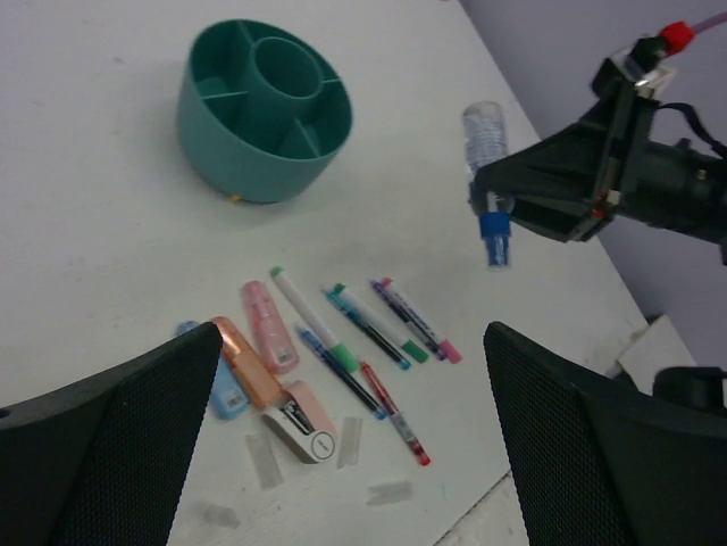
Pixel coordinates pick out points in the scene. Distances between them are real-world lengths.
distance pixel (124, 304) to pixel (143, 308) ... 0.6 inches
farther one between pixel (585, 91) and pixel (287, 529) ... pixel (585, 91)
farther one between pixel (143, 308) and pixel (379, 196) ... pixel (379, 196)
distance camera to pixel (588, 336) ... 25.1 inches
